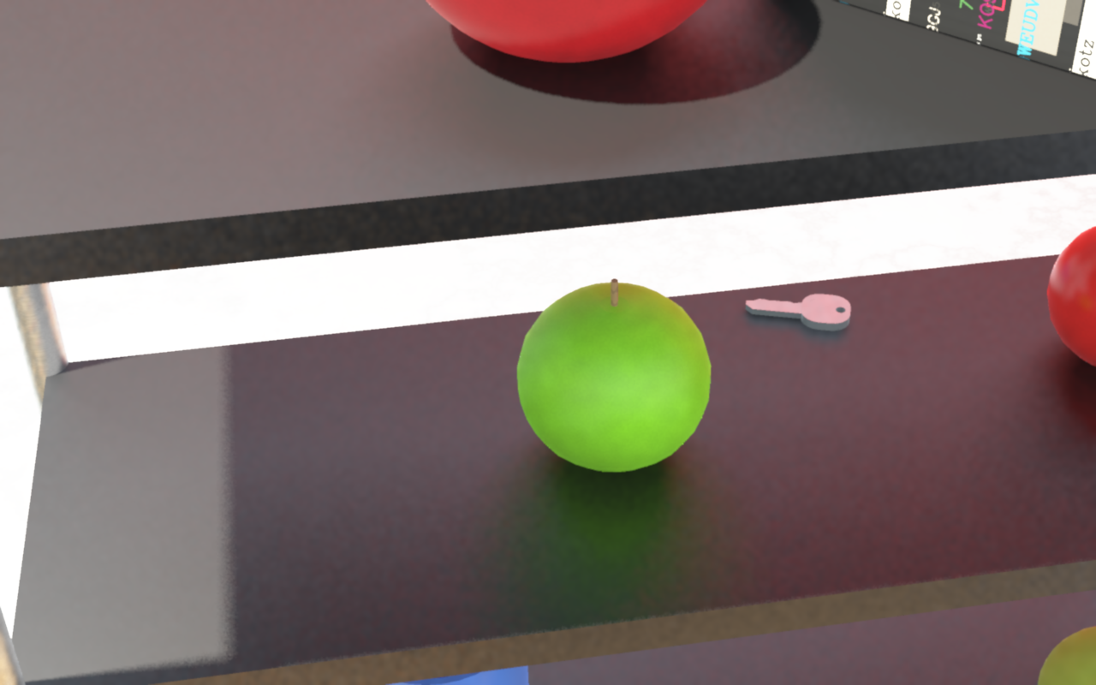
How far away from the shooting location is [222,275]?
238.5cm

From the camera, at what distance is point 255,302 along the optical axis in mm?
2330

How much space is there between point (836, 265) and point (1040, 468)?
1.803 m

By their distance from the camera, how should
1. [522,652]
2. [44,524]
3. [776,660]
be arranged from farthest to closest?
1. [776,660]
2. [44,524]
3. [522,652]

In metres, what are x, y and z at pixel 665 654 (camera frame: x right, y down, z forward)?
(0.054, 0.142, 0.755)

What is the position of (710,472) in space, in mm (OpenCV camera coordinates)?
(59, 47, 599)

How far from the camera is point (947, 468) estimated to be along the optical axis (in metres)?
0.598

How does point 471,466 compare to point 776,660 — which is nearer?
point 471,466

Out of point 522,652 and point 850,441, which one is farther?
point 850,441

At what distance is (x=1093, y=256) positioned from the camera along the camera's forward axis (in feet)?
2.019

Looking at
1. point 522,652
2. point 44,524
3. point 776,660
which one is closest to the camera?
point 522,652

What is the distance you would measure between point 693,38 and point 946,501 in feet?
0.641

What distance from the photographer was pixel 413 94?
1.561 ft

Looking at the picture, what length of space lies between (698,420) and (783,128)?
153mm

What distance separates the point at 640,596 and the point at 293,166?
196 mm

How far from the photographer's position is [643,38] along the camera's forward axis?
0.471 meters

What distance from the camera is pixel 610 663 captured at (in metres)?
0.751

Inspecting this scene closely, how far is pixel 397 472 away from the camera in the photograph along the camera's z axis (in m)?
0.602

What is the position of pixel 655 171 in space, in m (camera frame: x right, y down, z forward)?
(0.029, -0.045, 0.440)

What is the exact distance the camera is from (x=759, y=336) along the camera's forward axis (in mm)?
663

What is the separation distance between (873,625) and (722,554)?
22.9cm

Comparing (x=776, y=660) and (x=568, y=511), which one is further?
(x=776, y=660)

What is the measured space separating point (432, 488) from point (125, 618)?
0.116 meters
